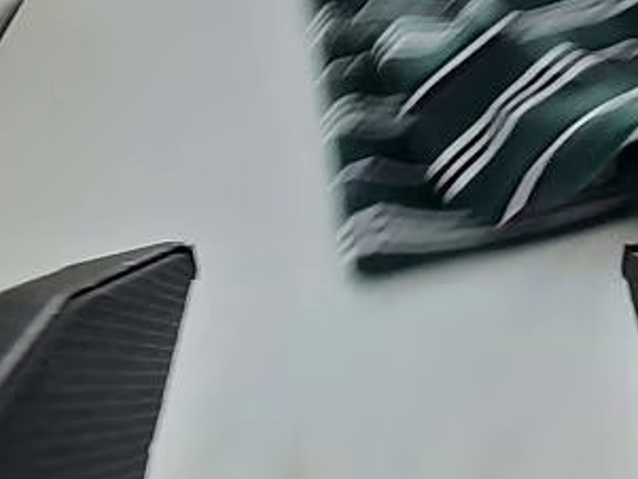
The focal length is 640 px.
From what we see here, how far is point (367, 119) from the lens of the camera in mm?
171

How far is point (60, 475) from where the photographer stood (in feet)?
0.23

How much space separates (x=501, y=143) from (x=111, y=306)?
103mm

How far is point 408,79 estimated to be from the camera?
0.17m

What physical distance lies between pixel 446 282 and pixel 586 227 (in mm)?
37

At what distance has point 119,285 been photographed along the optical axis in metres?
0.08

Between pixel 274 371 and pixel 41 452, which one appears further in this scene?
pixel 274 371

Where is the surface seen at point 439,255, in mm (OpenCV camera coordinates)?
(29, 4, 152)

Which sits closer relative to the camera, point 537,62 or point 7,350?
point 7,350

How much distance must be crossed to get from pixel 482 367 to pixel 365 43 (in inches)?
3.91

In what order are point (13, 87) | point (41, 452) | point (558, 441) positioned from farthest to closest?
point (13, 87) > point (558, 441) > point (41, 452)

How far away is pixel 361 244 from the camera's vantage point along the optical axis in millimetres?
155

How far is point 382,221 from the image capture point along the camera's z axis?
15.6 centimetres

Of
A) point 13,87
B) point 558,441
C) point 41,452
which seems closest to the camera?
point 41,452

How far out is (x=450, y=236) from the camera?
151mm

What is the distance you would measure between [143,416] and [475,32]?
0.433 ft

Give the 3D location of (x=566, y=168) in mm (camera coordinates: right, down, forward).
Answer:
(58, -17, 143)

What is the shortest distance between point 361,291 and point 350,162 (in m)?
0.04

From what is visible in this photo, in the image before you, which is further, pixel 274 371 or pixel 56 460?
pixel 274 371

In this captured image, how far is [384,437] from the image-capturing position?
0.443 feet

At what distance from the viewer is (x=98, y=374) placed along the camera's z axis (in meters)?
0.08

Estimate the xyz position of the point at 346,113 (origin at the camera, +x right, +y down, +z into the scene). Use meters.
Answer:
(0.008, -0.034, 0.174)

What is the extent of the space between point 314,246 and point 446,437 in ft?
0.18
